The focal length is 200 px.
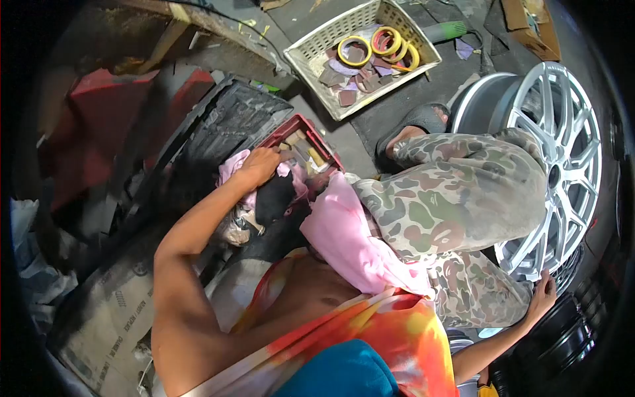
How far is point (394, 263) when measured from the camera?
0.884 ft

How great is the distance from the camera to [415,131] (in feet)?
1.673

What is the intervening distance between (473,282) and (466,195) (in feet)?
0.980

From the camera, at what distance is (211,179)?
0.523m

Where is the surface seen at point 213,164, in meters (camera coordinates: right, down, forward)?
(-0.290, -0.113, 0.477)

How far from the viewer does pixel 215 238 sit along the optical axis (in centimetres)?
52.4

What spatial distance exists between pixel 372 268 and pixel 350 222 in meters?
0.071

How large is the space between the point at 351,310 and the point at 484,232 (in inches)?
7.16

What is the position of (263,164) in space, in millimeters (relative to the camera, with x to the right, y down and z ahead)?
(-131, -93, 431)

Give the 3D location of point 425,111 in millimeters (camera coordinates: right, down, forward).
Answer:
(300, -278, 491)

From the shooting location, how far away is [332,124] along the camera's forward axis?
606 millimetres

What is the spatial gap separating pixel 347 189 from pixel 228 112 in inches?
10.33

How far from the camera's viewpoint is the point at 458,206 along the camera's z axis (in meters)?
0.201

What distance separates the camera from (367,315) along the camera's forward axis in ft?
0.703

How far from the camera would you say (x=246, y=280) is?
0.408 metres

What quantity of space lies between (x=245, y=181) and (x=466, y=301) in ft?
1.795

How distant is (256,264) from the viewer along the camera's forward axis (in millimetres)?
457
